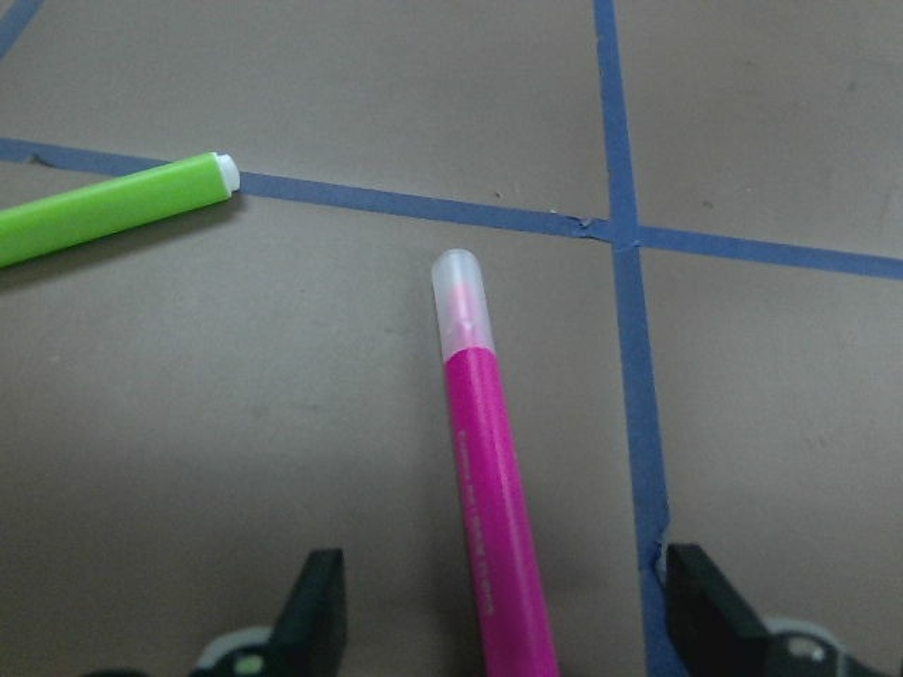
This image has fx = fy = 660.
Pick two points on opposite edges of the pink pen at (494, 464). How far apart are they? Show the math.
Real size ≈ 1.5 cm
Opposite edges: (458, 471), (515, 460)
Size in pixels = √((515 − 458)² + (471 − 460)²) = 58 px
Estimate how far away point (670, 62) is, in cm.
29.2
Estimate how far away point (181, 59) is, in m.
0.257
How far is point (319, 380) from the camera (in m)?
0.190
